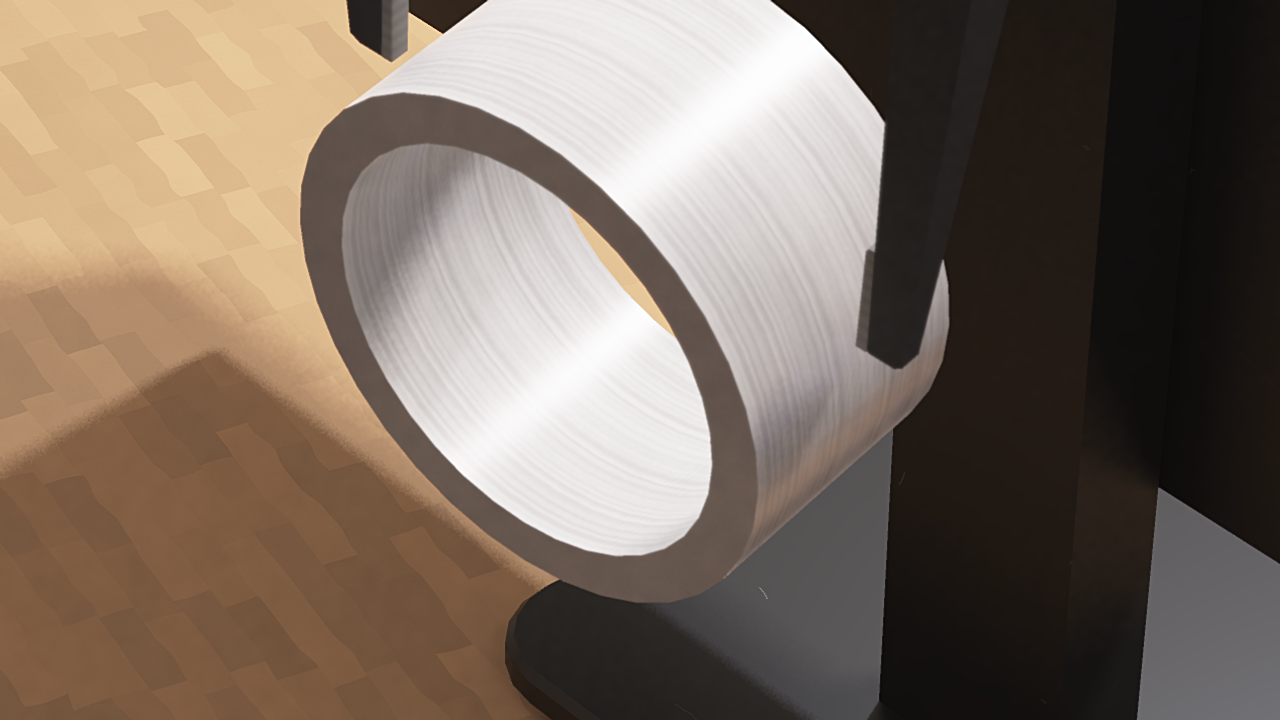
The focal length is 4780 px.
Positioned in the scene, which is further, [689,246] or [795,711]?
[795,711]

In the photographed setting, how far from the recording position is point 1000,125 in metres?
0.97

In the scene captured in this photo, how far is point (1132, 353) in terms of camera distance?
0.98 m

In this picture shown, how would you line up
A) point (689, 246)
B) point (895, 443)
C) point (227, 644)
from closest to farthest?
point (689, 246)
point (895, 443)
point (227, 644)

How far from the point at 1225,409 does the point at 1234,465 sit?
0.50 inches

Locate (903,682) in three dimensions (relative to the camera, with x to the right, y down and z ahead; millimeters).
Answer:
(59, 72, 1065)

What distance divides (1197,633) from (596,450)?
0.34 meters

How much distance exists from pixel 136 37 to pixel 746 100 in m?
0.63

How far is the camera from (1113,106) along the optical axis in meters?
0.94

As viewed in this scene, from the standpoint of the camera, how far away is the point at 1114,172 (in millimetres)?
949

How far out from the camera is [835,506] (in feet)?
3.73

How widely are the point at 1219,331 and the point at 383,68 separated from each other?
15.60 inches

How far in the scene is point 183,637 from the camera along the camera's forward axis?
1.11 meters

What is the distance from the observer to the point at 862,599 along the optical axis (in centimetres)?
110.6

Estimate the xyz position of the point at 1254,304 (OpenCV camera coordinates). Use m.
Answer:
(0.124, -0.011, 0.967)

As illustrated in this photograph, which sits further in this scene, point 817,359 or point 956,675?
point 956,675

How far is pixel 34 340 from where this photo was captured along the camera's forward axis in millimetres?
1207

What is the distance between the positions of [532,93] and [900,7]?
0.07 meters

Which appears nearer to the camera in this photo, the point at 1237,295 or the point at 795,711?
the point at 1237,295

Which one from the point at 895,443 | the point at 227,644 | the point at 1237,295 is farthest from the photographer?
the point at 227,644

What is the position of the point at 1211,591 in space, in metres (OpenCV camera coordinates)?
(0.133, 0.054, 1.110)

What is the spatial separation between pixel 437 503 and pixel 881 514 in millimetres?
108

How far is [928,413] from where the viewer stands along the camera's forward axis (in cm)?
102.1
